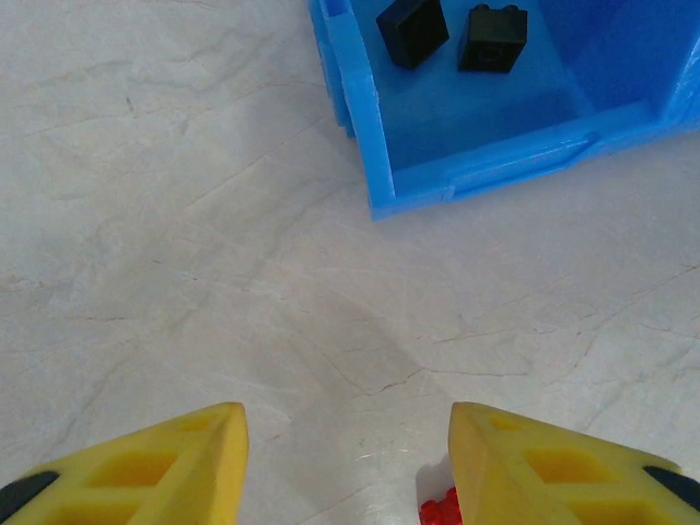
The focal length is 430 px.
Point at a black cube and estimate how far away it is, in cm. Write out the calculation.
Position in the image: (411, 24)
Edge pixels: (385, 42), (444, 19)
Apparent size = √((444 - 385)² + (42 - 19)²) = 63 px
Actual size ≈ 3.6 cm
Distance = focal length × actual size / apparent size = 430 × 3.6 / 63 = 24.6 cm
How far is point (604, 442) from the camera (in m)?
0.071
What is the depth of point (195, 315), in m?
0.262
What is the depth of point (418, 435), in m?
0.244
